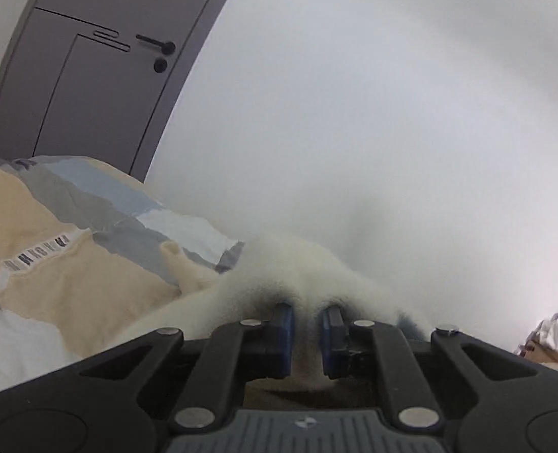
Camera distance of the spot at (115, 136)? -> ~50.3 inches
Of the spot at (544, 61) and the patchwork quilt seen at (18, 247), which sits deeper in the scene? -> the spot at (544, 61)
Is the spot at (470, 391) out past 6 inches from the camera? Yes or no? -> no
Could you estimate how far the spot at (339, 38) is from the camera? -> ~45.4 inches
Camera-to-spot at (389, 13) range? -> ~44.0 inches
